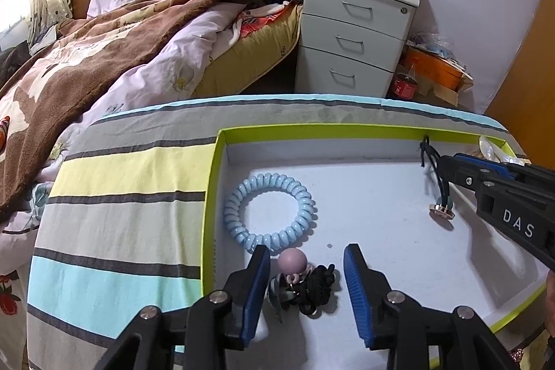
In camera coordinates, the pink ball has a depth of 11.1cm.
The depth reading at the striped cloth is 12.2cm.
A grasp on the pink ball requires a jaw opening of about 1.4cm.
